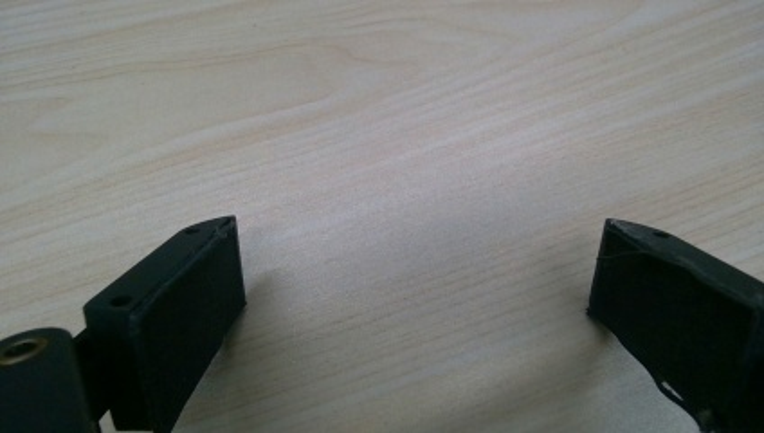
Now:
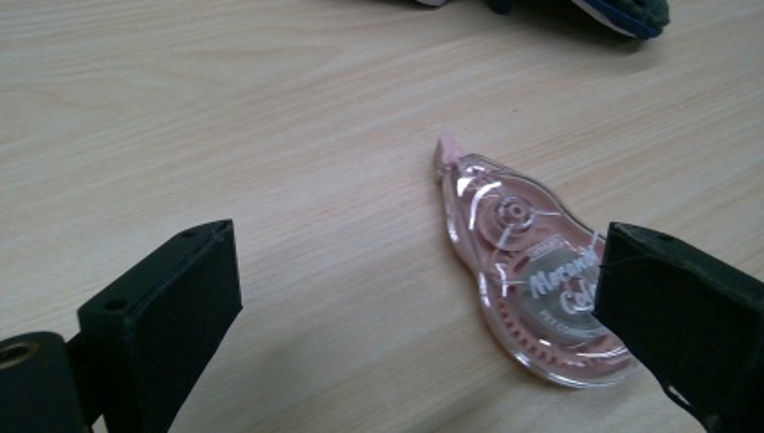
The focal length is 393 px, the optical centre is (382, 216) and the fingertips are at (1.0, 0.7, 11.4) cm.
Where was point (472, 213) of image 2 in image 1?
out of view
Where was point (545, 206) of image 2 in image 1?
out of view
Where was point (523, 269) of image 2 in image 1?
out of view
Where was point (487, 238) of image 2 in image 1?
out of view
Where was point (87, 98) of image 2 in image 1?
[378, 53]
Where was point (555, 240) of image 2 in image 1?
out of view
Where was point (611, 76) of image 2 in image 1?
out of view
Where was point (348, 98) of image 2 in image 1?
[672, 58]
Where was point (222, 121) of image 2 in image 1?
[533, 83]
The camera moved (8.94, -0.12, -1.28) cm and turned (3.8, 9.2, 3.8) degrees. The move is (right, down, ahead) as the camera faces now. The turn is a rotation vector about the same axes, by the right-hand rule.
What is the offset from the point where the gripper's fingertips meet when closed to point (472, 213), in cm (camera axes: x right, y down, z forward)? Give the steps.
In image 1: out of view, so can't triangulate
Depth by eye ≈ 13.1 cm
Right of the camera = (x - centre x) × depth / focal length = (472 - 382) × 13.1 / 393 = 3.0 cm
Down from the camera = (y - centre y) × depth / focal length = (213 - 216) × 13.1 / 393 = -0.1 cm
Offset = (right, down, depth) - fingertips = (3.0, -0.1, 13.1) - (1.0, 0.7, 11.4) = (2.0, -0.8, 1.7) cm
Between the fingers? no
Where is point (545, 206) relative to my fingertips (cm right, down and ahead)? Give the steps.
In image 1: out of view, so can't triangulate
Depth by eye ≈ 13.3 cm
Right of the camera = (x - centre x) × depth / focal length = (545 - 382) × 13.3 / 393 = 5.5 cm
Down from the camera = (y - centre y) × depth / focal length = (206 - 216) × 13.3 / 393 = -0.3 cm
Offset = (right, down, depth) - fingertips = (5.5, -0.3, 13.3) - (1.0, 0.7, 11.4) = (4.5, -1.0, 1.9) cm
Between the fingers? no
